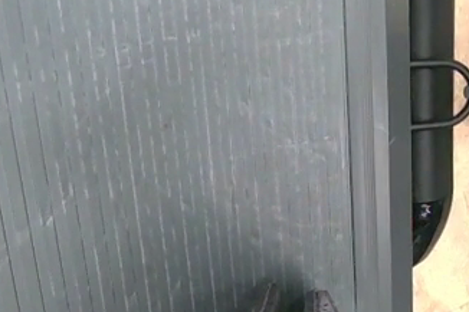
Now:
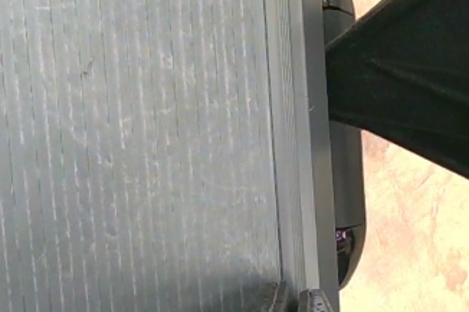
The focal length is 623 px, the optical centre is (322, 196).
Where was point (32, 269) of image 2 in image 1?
[125, 306]
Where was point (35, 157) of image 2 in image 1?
[123, 209]
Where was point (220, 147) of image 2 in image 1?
[297, 188]
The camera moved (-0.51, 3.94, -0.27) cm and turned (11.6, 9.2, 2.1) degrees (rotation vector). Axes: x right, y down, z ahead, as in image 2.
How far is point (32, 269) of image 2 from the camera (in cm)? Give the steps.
Match in image 1: (125, 306)
Lens distortion: small
With the camera's turn undone = (125, 306) rotated by (-11.6, -9.2, -2.1) degrees = (-2, 466)
Parallax in y = 466 - 269 = 197 px
Pixels from centre = 466 - 196 = 270 px
Depth = (focal length × move down - pixels from centre × move ahead) / parallax = (623 × 3.94 - 270 × (-0.27)) / 197 = (2454.62 - (-72.9)) / 197 = 2527.52 / 197 = 12.8 cm
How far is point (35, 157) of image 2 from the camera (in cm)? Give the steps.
Match in image 1: (123, 209)
Lens distortion: small
With the camera's turn undone = (123, 209) rotated by (-11.6, -9.2, -2.1) degrees = (1, 353)
Parallax in y = 353 - 157 = 196 px
Pixels from centre = 353 - 196 = 157 px
Depth = (focal length × move down - pixels from centre × move ahead) / parallax = (623 × 3.94 - 157 × (-0.27)) / 196 = (2454.62 - (-42.39)) / 196 = 2497.01 / 196 = 12.7 cm
